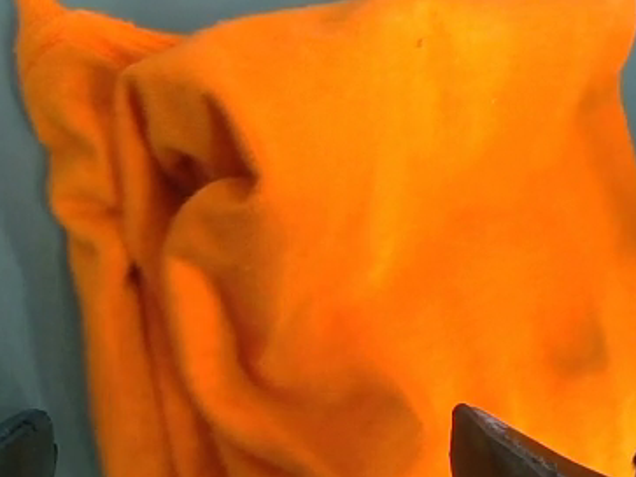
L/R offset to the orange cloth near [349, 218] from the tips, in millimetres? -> Best guess: 21 millimetres to the right.
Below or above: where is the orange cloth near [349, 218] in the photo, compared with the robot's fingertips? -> The orange cloth near [349, 218] appears above the robot's fingertips in the photo.
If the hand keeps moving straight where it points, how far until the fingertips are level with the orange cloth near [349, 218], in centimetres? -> 3.1 centimetres or so.
